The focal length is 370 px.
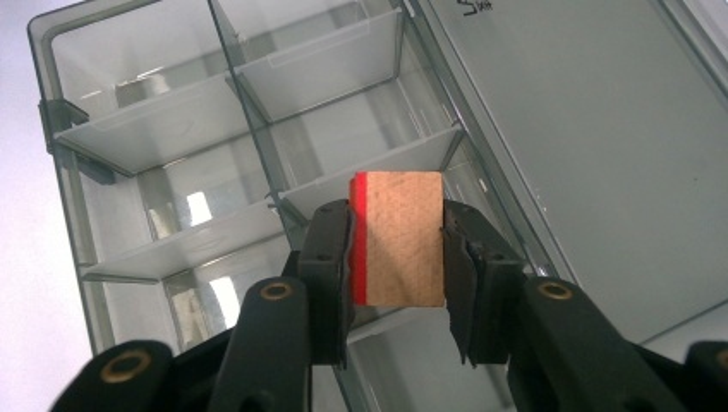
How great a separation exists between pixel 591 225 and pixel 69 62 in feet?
0.70

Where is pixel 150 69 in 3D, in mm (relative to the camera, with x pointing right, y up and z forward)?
(-99, 64, 172)

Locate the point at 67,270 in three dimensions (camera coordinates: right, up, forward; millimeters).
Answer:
(-124, -27, 156)

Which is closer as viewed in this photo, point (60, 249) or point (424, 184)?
point (424, 184)

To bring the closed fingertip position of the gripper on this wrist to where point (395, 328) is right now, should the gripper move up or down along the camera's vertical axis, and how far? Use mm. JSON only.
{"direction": "down", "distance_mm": 38}

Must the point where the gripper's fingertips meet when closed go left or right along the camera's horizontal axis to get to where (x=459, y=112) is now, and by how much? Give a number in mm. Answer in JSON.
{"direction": "right", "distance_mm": 23}

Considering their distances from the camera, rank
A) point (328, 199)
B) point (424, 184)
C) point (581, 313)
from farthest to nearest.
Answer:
point (328, 199)
point (424, 184)
point (581, 313)

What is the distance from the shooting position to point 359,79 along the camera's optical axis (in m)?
0.16

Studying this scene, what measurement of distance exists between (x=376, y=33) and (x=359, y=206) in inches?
3.20

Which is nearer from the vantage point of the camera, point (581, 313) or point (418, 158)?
point (581, 313)

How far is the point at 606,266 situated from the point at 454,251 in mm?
96

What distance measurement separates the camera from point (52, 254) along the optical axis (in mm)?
158

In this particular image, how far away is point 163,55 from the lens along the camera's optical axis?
0.17m

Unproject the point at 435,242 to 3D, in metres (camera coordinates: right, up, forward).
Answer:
(0.016, -0.008, 0.084)

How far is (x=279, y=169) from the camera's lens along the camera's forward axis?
0.15m

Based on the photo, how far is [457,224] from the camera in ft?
0.27

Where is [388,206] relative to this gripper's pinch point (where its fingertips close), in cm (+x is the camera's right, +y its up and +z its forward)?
(-0.3, 0.8, -3.0)

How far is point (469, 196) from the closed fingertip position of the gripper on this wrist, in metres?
0.06

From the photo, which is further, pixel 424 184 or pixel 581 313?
pixel 424 184

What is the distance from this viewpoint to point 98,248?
0.410ft

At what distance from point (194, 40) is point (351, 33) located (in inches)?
3.15

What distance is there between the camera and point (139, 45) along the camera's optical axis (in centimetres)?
15.7

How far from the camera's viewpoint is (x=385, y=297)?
3.30 inches

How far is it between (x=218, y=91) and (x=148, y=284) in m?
0.08

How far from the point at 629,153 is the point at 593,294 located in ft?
0.20

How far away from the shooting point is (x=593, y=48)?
0.16 m

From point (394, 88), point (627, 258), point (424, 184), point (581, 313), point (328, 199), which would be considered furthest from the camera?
point (394, 88)
